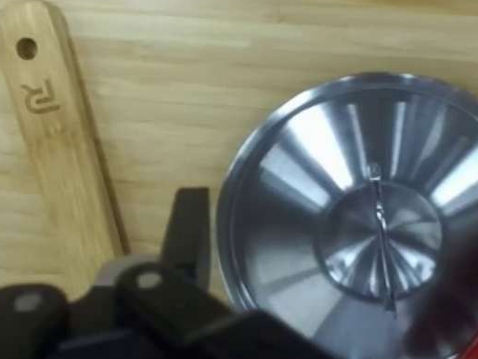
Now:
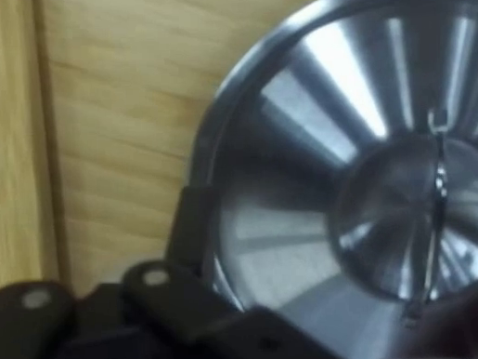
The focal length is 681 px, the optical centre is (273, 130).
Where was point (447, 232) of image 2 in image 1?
[400, 247]
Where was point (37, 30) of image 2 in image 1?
[101, 162]
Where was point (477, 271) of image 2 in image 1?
[424, 273]
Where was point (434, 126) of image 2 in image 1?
[372, 175]
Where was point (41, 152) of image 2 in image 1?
[117, 243]
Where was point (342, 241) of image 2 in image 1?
[327, 264]
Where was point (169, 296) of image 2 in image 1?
on the gripper
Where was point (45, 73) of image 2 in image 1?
[111, 189]
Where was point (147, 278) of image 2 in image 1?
on the gripper
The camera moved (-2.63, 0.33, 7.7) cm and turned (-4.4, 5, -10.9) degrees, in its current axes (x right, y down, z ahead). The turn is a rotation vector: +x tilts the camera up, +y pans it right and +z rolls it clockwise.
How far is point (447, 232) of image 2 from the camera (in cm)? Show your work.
Same point in image 1: (400, 247)
Lens distortion: small
With the camera's turn undone = (400, 247) rotated by (4.4, -5, 10.9) degrees = (320, 209)
Shift in x = 320 − 447 = -127 px
Pixels from centre = 320 − 273 = 47 px
Depth = (focal length × move right − pixels from centre × move ahead) ÷ shift = (681 × (-2.63) − 47 × 7.7) ÷ (-127) = (-1791.03 − 361.9) ÷ (-127) = -2152.93 ÷ (-127) = 17.0 cm
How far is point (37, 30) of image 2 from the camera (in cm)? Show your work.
Same point in image 1: (101, 162)
Lens distortion: small
With the camera's turn undone = (101, 162) rotated by (4.4, -5, 10.9) degrees = (38, 70)
Shift in y = 70 − 30 = 40 px
Pixels from centre = 70 − 130 = -60 px
Depth = (focal length × move down − pixels from centre × move ahead) ÷ shift = (681 × 0.33 − (-60) × 7.7) ÷ 40 = (224.73 − (-462)) ÷ 40 = 686.73 ÷ 40 = 17.2 cm
